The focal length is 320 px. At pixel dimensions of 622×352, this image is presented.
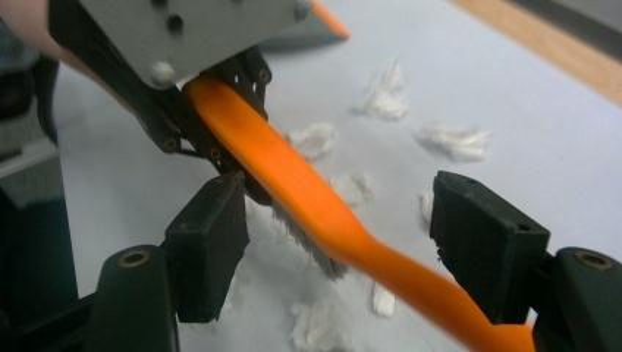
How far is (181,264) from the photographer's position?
0.225 feet

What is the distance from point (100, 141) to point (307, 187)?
0.280 metres

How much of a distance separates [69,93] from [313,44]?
0.920 feet

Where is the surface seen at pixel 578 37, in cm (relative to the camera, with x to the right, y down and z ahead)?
(116.1, -59.8, 137.1)

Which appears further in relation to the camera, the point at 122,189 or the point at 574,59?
the point at 574,59

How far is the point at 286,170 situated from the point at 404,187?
6.43 inches

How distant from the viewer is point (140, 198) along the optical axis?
27.8 centimetres

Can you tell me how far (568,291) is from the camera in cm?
5.8

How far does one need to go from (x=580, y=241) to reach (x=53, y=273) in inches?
16.26

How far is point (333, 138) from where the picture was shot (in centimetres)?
30.4

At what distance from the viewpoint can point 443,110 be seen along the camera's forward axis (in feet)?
1.044

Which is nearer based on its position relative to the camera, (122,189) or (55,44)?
(55,44)

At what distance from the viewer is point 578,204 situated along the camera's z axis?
25.6 centimetres

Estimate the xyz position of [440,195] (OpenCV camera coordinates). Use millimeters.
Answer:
(38, 6, 94)

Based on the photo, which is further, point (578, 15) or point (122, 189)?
point (578, 15)

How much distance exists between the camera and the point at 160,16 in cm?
8.7

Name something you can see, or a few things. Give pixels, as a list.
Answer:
- dark bristles (305, 245)

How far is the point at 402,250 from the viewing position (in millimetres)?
242
